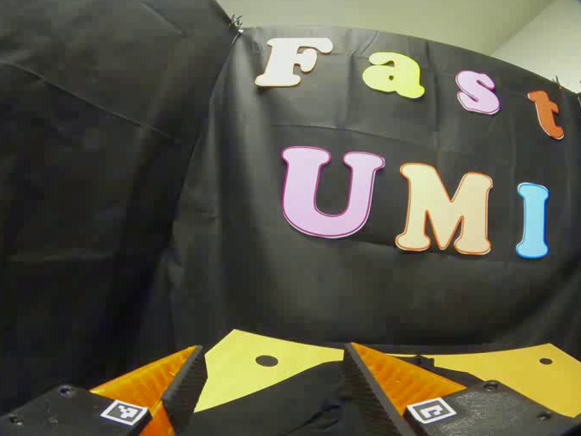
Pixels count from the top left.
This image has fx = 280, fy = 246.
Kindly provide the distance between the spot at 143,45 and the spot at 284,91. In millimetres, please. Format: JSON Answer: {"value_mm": 536}
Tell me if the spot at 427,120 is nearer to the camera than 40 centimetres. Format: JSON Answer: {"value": false}
